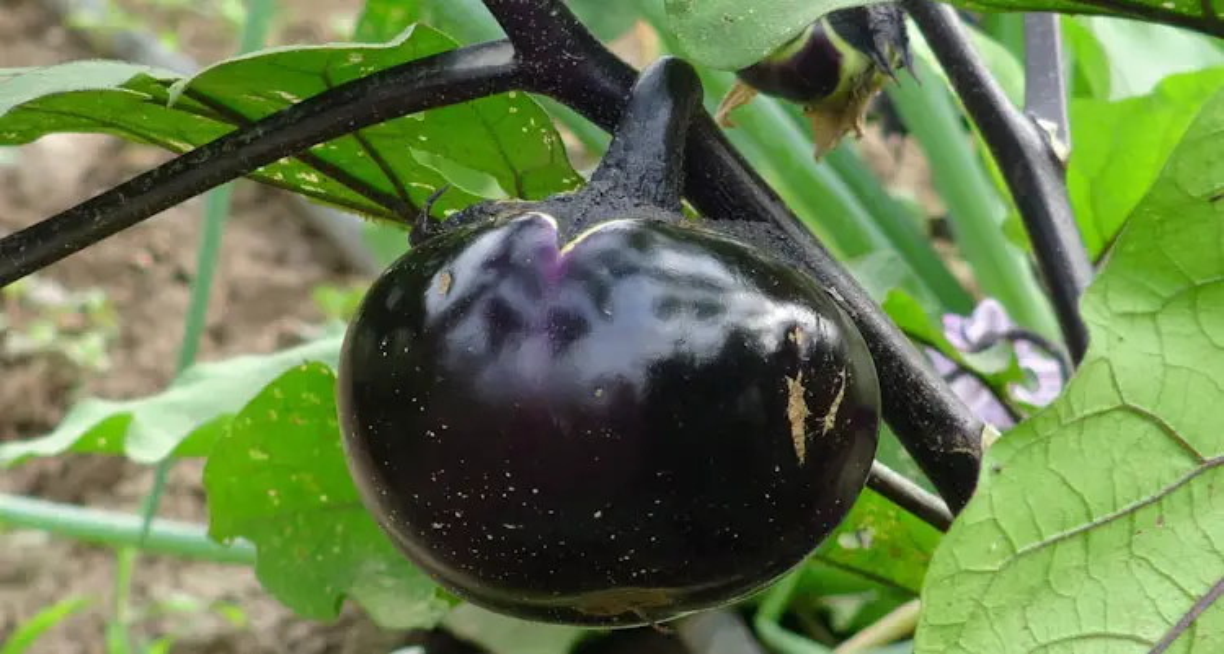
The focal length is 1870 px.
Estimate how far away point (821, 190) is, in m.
0.65
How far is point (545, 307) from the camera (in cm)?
31.4
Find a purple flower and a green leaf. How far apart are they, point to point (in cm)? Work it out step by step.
Purple flower: pixel (1025, 356), depth ≈ 55.5 cm
Green leaf: pixel (309, 509), depth ≈ 51.2 cm
Difference in the image plane ≈ 21.0 cm
Depth difference = 55.5 - 51.2 = 4.3 cm
Total distance = sqrt(difference in the image plane^2 + depth difference^2) = sqrt(21.0^2 + 4.3^2) = 21.4 cm
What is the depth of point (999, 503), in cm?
33.8
